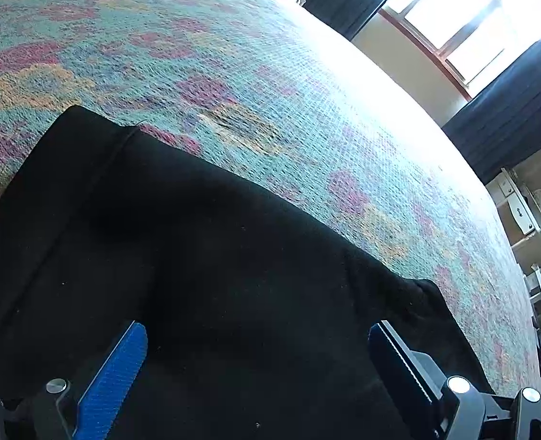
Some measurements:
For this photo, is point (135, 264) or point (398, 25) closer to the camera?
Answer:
point (135, 264)
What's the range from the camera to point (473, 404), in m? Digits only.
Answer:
0.05
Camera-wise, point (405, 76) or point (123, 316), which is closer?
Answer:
point (123, 316)
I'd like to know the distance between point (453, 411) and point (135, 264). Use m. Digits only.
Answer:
0.14
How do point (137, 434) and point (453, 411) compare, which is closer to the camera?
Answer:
point (453, 411)
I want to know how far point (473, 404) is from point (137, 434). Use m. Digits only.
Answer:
0.12
